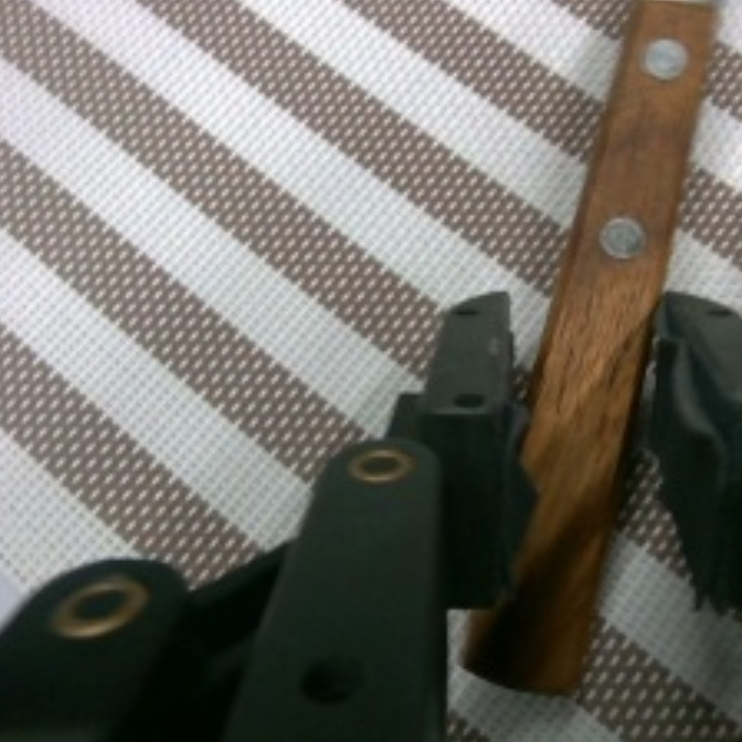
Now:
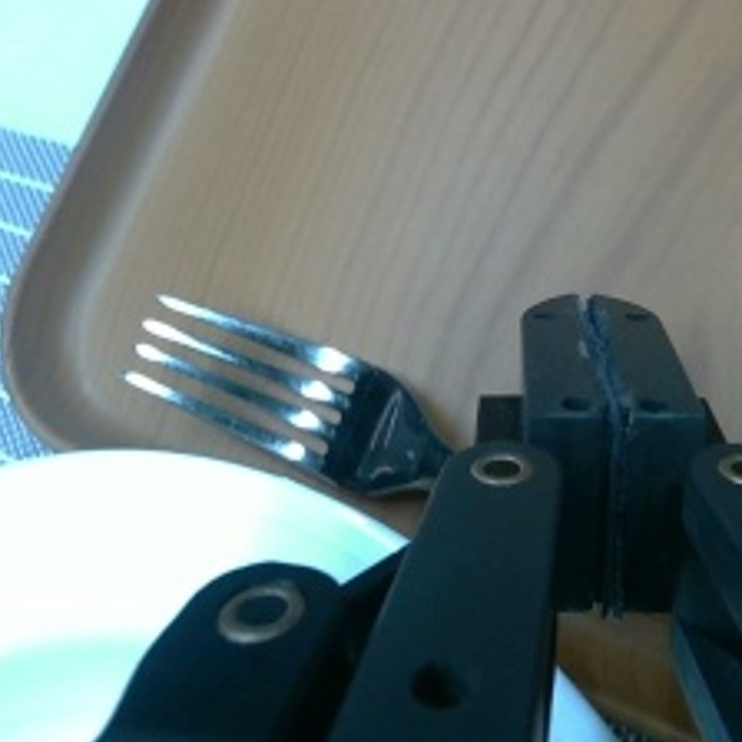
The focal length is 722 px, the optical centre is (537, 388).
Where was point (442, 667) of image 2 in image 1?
on the gripper
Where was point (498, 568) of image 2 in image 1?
on the gripper
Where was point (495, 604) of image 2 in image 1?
on the gripper
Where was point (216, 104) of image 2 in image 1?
out of view
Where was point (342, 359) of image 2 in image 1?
out of view
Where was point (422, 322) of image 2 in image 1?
out of view
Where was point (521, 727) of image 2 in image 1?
on the gripper
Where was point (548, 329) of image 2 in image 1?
on the gripper
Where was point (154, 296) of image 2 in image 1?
out of view
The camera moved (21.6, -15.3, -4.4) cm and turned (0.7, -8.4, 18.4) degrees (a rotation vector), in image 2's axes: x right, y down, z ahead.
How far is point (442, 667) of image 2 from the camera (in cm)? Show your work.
Same point in image 1: it moves with the camera, so can't triangulate
Depth: about 5.3 cm
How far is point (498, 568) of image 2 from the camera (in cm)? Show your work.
Same point in image 1: it moves with the camera, so can't triangulate
Depth: about 6.3 cm
